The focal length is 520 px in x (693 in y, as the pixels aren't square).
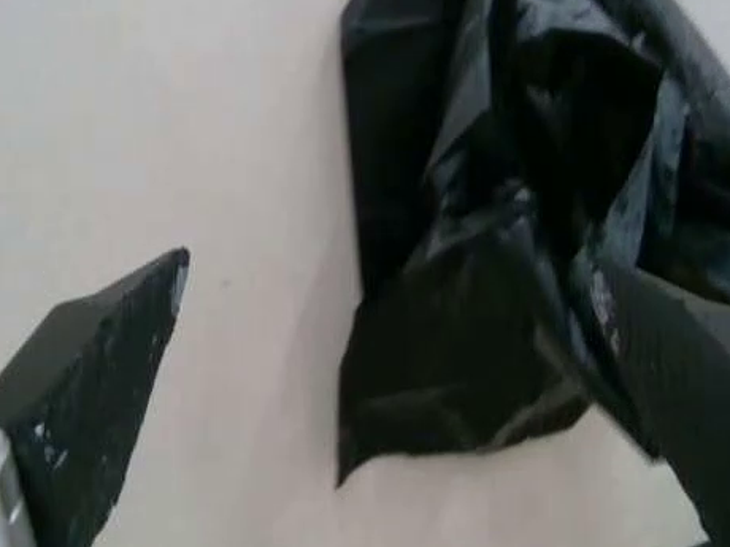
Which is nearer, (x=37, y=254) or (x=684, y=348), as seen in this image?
(x=684, y=348)

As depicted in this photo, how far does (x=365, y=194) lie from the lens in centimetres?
43.9

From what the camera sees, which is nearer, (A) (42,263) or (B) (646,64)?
(B) (646,64)

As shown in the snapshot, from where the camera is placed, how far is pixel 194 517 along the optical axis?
50.6 cm

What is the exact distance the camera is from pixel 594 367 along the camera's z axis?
0.338 meters

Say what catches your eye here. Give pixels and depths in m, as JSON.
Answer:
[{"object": "garbage bag", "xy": [538, 249], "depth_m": 0.329}]

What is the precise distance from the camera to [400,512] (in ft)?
1.917

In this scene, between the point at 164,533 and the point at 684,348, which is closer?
the point at 684,348

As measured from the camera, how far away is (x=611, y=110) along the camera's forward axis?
0.348 m

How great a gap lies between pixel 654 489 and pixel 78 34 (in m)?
0.769

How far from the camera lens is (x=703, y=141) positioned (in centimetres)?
34.4

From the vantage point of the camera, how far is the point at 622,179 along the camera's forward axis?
1.100 feet

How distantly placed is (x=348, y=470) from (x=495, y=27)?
35.0cm

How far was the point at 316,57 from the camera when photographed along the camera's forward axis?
419mm

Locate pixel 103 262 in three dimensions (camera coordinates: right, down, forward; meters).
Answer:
(-0.214, -0.007, 0.411)

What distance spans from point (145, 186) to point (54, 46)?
0.316 ft

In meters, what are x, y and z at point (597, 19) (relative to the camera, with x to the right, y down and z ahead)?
(0.152, -0.124, 0.339)

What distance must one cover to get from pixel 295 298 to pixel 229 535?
0.676 ft
